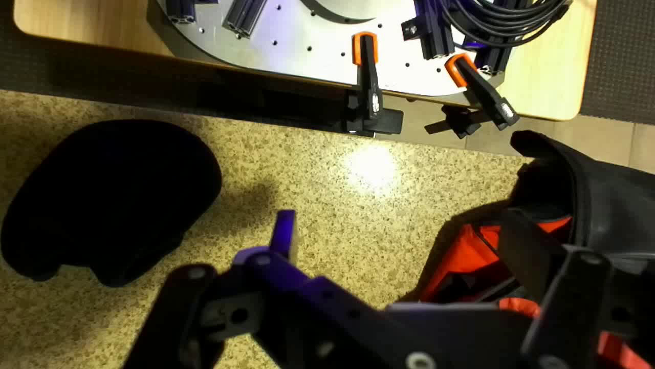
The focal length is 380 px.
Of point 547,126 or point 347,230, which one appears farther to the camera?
point 547,126

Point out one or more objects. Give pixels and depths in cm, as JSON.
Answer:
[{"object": "counter", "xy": [348, 214], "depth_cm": 45.3}]

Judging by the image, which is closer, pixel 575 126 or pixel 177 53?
pixel 177 53

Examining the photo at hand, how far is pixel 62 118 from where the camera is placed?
401mm

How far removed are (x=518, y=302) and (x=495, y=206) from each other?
0.122m

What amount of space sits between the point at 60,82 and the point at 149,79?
0.258 meters

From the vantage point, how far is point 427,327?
89mm

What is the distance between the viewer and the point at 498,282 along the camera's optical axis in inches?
15.63

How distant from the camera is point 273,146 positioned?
43.6 cm

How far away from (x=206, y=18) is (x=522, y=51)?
0.390m

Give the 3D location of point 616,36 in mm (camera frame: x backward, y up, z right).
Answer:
(-1504, 597, 1147)

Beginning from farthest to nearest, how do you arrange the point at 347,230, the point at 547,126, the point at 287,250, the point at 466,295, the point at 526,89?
1. the point at 547,126
2. the point at 526,89
3. the point at 347,230
4. the point at 466,295
5. the point at 287,250

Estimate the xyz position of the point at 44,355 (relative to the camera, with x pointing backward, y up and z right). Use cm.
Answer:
(-41.1, -18.6, -31.3)

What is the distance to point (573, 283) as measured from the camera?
0.323 ft

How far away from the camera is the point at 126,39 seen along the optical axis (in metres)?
0.417

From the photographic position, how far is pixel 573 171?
16.48 inches

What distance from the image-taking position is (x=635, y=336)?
0.372 feet

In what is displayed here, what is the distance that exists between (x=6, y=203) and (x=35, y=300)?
0.355ft
